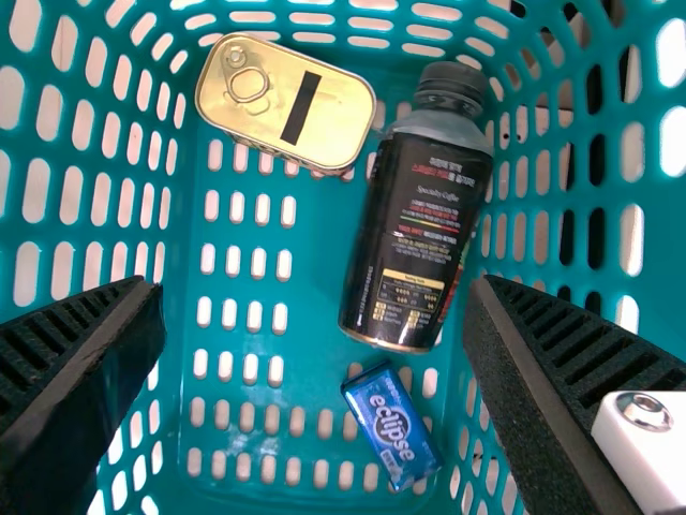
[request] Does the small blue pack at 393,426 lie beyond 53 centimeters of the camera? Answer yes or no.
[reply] No.
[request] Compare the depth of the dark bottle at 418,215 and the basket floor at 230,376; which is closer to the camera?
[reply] The dark bottle.
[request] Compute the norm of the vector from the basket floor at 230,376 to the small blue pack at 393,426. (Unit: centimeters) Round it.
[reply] 12 centimeters.
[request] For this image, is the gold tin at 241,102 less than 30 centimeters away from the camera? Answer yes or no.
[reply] Yes.
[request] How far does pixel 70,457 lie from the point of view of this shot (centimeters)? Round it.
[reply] 7 centimeters.
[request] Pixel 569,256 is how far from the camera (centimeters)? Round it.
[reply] 19 centimeters.
